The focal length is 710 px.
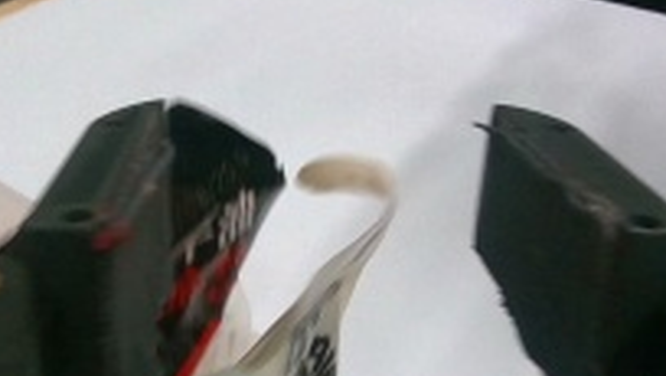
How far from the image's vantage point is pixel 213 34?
0.490 meters

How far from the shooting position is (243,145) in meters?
0.149

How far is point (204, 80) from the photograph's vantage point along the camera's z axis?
441mm

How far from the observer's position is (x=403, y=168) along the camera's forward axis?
1.275 ft

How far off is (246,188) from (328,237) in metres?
0.191

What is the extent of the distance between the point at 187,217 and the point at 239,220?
0.023 metres

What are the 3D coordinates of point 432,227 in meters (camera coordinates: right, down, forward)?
(0.047, 0.018, 0.353)

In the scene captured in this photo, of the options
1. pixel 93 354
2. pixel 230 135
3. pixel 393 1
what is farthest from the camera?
pixel 393 1

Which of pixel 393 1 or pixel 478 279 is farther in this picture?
pixel 393 1

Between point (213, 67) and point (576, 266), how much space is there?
0.396 metres

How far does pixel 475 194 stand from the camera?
376mm

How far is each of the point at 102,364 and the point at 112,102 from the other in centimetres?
35.9

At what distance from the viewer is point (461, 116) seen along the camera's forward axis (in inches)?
17.16

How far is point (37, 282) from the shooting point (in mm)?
73

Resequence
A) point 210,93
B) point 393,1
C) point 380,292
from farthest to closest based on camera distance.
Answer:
1. point 393,1
2. point 210,93
3. point 380,292

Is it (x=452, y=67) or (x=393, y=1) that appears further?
(x=393, y=1)

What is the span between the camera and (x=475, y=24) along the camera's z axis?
1.771ft

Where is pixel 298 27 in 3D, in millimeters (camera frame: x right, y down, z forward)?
(-26, -116, 510)

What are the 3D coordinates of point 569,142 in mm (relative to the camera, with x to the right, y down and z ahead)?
(31, -6, 97)

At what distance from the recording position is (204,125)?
5.55 inches

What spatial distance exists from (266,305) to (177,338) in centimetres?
15.7

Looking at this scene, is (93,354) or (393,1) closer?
(93,354)

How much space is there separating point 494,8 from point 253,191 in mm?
459
